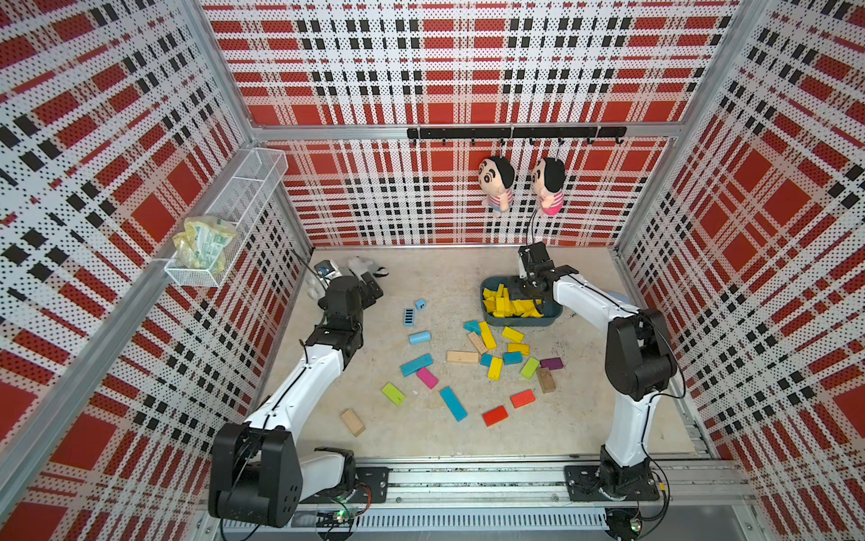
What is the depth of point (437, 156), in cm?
99.2
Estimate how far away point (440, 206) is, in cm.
115.8
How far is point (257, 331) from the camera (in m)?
0.969
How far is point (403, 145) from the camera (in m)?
0.969
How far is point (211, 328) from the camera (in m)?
0.780
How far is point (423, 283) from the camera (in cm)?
113.2
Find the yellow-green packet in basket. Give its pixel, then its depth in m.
(202, 242), 0.637 m
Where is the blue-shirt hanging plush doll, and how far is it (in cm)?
(496, 174), 92.4 cm
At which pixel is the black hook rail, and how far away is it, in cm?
(413, 134), 89.7 cm
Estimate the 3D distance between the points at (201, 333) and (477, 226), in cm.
88.5
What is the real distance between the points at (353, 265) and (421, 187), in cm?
33.7
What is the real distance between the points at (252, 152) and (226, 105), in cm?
11.8
